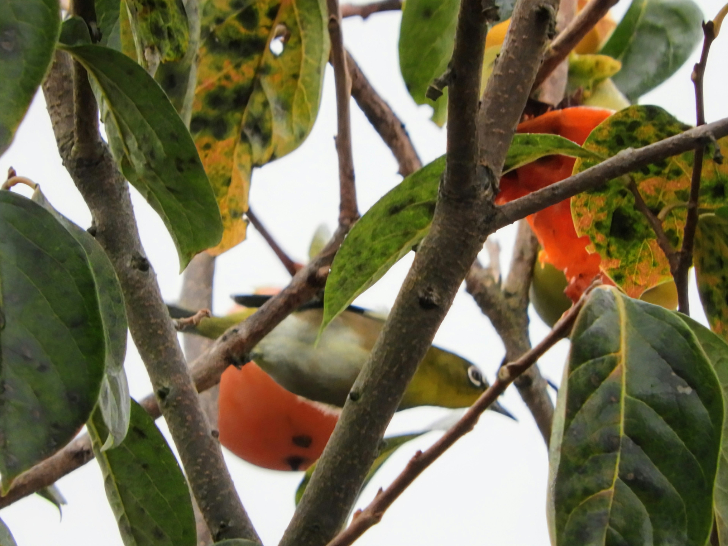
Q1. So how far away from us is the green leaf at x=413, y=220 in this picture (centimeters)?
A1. It's about 31.7 cm away.

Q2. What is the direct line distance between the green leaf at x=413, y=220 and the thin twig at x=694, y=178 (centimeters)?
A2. Straight line: 7.5 cm.

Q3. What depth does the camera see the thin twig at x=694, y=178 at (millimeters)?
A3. Roughly 309 mm from the viewpoint.

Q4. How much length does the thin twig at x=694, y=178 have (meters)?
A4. Approximately 0.077 m.

